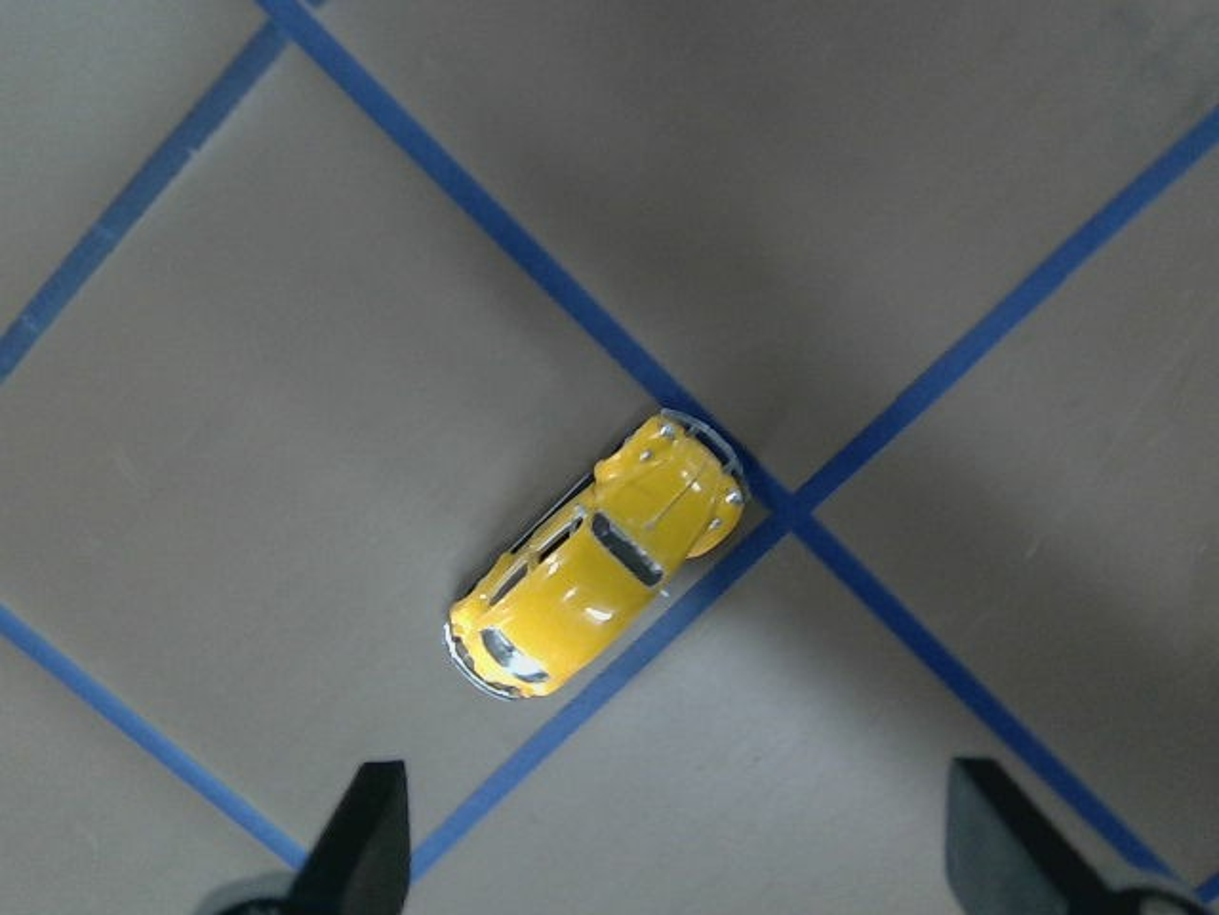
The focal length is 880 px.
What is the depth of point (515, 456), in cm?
32.2
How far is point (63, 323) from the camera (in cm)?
31.0
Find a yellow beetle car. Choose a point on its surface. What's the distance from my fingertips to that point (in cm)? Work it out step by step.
Where the fingertips would meet: at (682, 777), depth ~ 16.0 cm
Yellow beetle car: at (661, 500), depth ~ 29.3 cm
Forward = object depth - fingertip depth = 29.3 - 16.0 = 13.3 cm
Right of the fingertips ~ 0.3 cm
Down from the fingertips ~ -4.4 cm
Distance = sqrt(forward**2 + right**2 + down**2) = sqrt(13.3**2 + 0.3**2 + (-4.4)**2) = 14.0 cm
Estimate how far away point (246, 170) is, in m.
0.299
